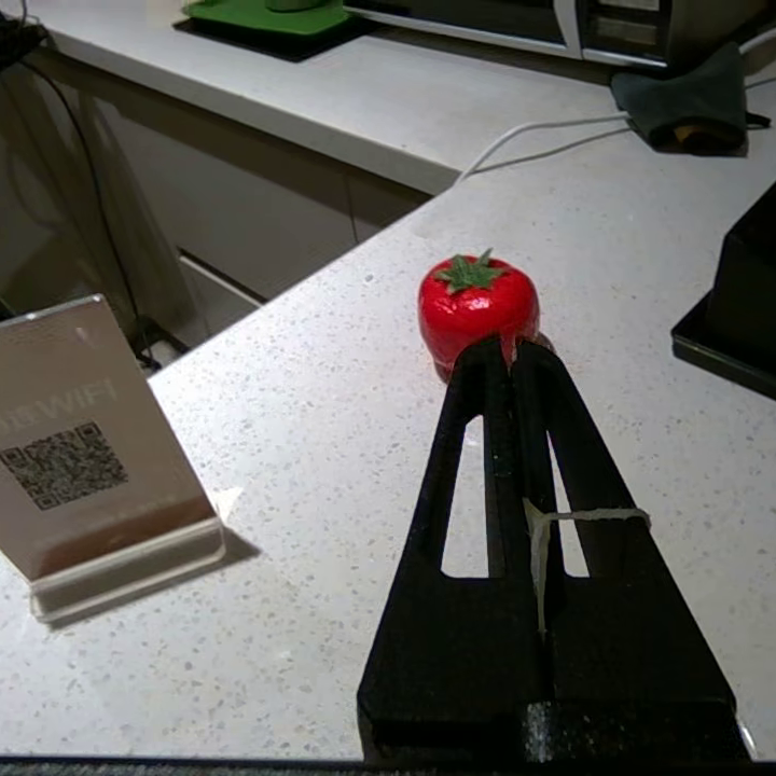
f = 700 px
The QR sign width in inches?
1.7 in
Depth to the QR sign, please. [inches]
12.7 in
